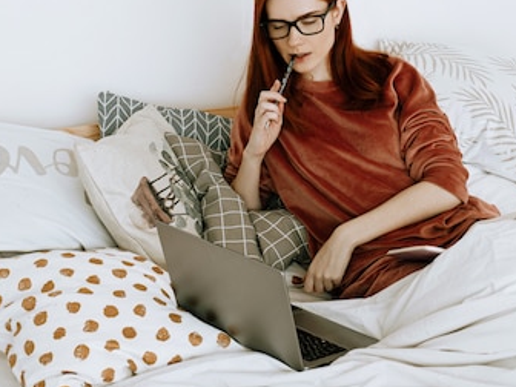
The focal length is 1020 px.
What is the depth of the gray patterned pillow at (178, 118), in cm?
219.3
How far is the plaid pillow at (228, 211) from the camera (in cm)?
194.4
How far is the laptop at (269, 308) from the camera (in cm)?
154.5
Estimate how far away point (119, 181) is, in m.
1.907
